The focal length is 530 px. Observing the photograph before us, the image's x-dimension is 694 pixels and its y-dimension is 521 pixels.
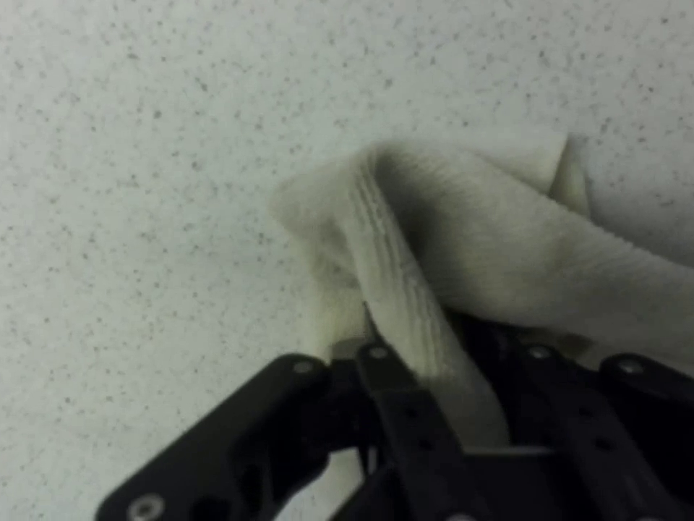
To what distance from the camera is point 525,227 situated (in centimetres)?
14.6

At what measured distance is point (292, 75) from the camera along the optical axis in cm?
16.0

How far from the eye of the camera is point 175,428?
214 millimetres

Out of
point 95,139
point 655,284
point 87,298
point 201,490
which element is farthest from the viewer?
point 87,298

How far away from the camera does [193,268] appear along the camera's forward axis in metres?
0.186

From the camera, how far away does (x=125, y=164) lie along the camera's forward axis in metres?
0.173

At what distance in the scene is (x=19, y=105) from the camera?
0.552 ft

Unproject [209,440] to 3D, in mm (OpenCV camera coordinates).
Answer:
(-25, 32, 94)

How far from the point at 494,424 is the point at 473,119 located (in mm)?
89

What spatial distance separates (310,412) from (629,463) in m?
0.060

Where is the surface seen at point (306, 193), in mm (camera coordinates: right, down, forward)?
(-12, -20, 161)

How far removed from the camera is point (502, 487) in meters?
0.088

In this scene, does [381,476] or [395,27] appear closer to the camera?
[381,476]

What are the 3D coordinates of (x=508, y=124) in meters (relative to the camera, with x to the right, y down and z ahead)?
(0.049, -0.041, 0.162)

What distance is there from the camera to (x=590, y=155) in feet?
0.538

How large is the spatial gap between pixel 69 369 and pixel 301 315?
0.098 m

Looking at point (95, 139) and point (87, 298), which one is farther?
point (87, 298)

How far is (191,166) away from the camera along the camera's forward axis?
173mm

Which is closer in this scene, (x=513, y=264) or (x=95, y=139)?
(x=513, y=264)

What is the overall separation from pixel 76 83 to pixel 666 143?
182 mm

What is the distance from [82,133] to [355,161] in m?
0.092

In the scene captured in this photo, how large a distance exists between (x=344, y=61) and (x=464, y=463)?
119mm

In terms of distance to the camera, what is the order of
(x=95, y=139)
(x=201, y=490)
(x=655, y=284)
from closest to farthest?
(x=201, y=490) < (x=655, y=284) < (x=95, y=139)
